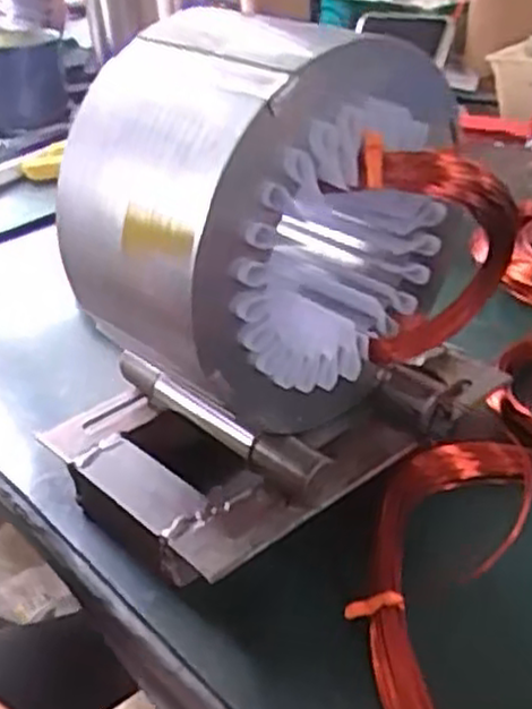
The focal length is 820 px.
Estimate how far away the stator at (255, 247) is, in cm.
34.6
